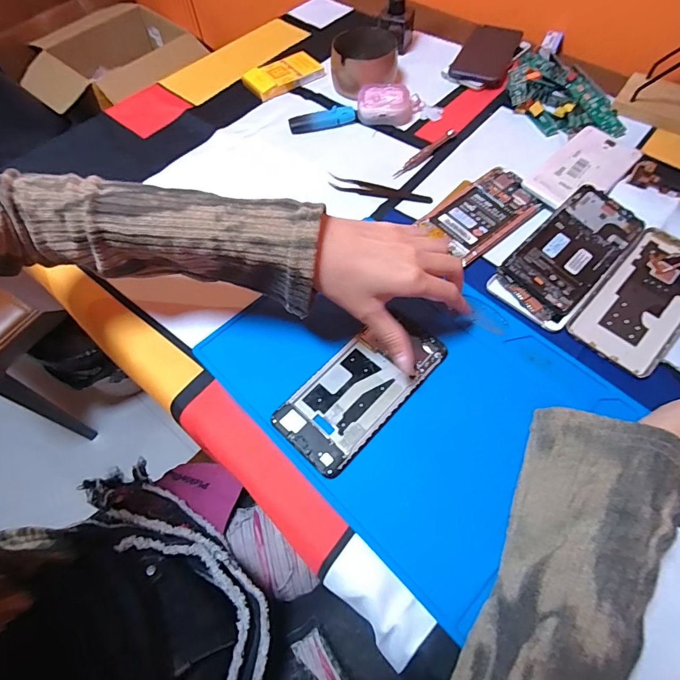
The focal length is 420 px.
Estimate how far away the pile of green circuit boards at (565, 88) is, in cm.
53.8
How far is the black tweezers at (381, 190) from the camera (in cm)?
46.6
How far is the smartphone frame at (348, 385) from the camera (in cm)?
34.9
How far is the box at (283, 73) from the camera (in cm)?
58.6
